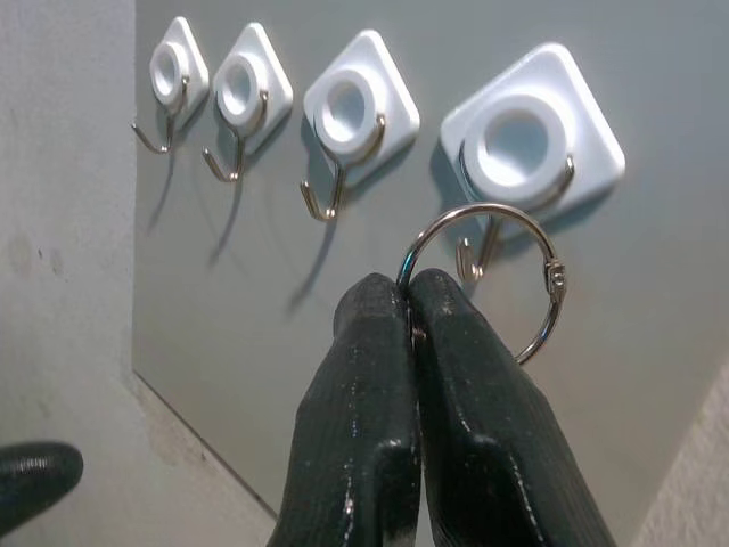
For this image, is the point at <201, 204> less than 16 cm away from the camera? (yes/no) no
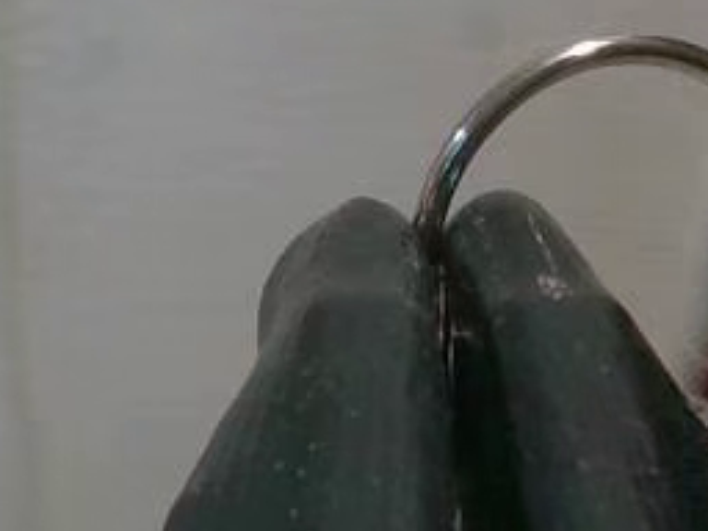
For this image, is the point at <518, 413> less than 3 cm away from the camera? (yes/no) no
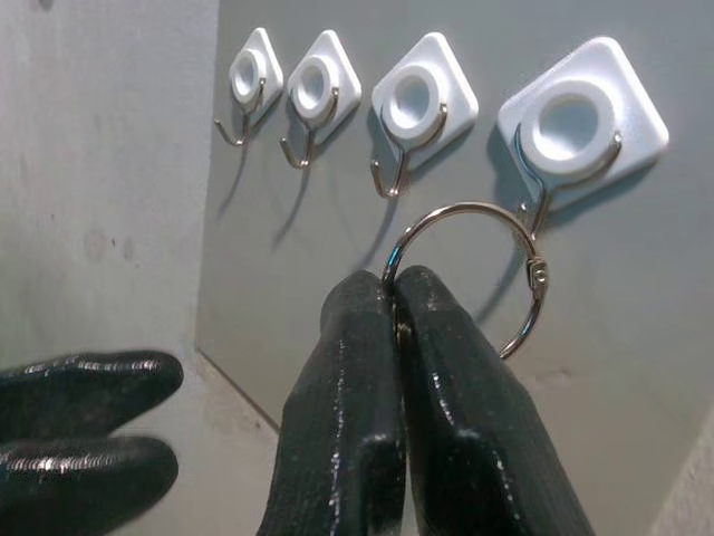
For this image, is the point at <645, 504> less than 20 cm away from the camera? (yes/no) yes
